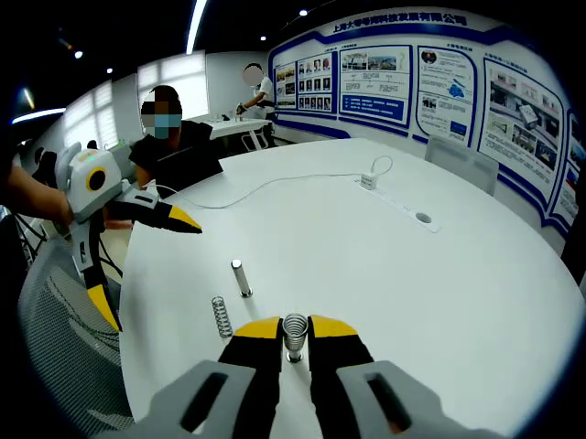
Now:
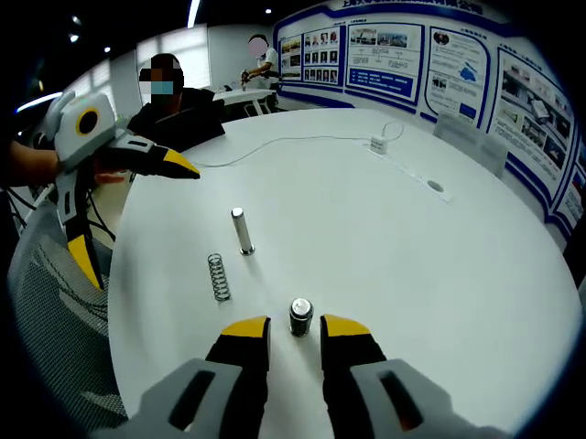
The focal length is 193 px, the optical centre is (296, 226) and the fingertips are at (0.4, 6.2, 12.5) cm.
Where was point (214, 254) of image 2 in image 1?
[217, 297]
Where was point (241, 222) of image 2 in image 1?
[240, 272]
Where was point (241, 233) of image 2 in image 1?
[240, 280]
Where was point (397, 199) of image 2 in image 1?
[385, 237]
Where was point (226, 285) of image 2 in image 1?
[229, 324]
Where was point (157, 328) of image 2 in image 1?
[167, 358]
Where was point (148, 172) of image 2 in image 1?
[155, 225]
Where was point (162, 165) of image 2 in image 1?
[167, 220]
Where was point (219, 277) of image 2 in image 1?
[222, 317]
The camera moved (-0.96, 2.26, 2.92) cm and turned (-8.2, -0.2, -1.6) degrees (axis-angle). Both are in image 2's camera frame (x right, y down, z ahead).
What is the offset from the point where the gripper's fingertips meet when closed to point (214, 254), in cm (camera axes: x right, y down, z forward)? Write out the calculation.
Match in image 1: (217, 297)
Lens distortion: too large to triangulate
Depth by eye ≈ 19.9 cm
Right of the camera ≈ -9.0 cm
Down from the camera ≈ 3.1 cm
Offset = (right, down, depth) - fingertips = (-9.0, 3.1, 19.9) - (0.4, 6.2, 12.5) = (-9.4, -3.1, 7.4) cm
Between the fingers? no
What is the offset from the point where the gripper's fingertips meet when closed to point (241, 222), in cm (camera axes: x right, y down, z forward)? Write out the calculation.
Match in image 1: (240, 272)
Lens distortion: too large to triangulate
Depth by eye ≈ 17.7 cm
Right of the camera ≈ -5.2 cm
Down from the camera ≈ -0.4 cm
Offset = (right, down, depth) - fingertips = (-5.2, -0.4, 17.7) - (0.4, 6.2, 12.5) = (-5.6, -6.6, 5.2) cm
Between the fingers? no
